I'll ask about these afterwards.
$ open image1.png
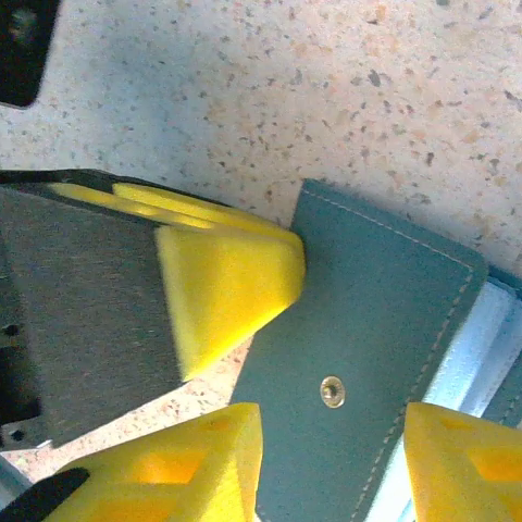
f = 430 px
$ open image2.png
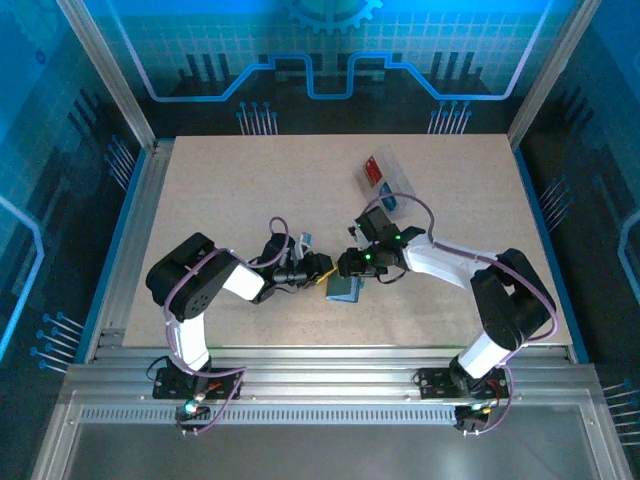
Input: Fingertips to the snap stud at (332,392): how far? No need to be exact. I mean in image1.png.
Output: Around 28 mm to the snap stud at (332,392).
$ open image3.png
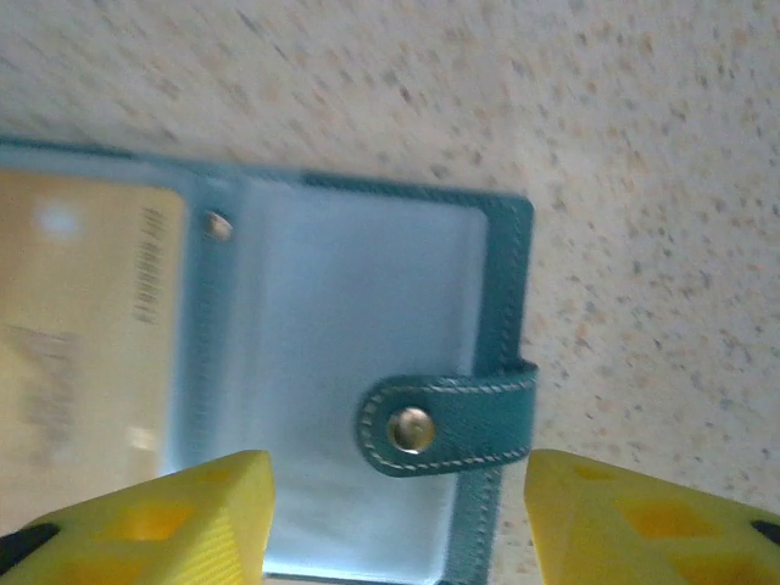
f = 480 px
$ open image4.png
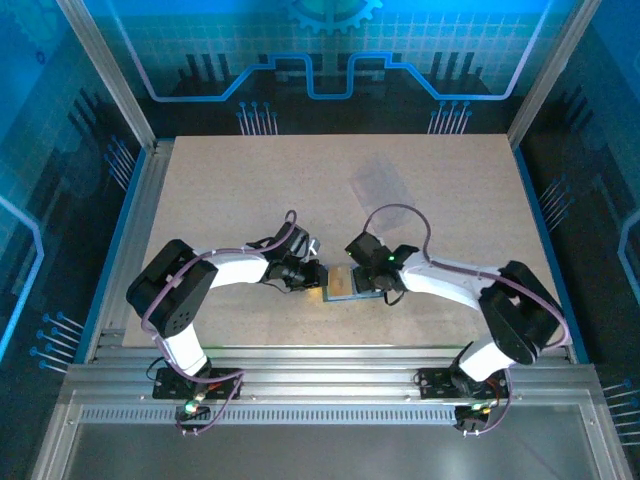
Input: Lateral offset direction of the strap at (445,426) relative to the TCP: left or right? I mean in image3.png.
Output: Looks like right.
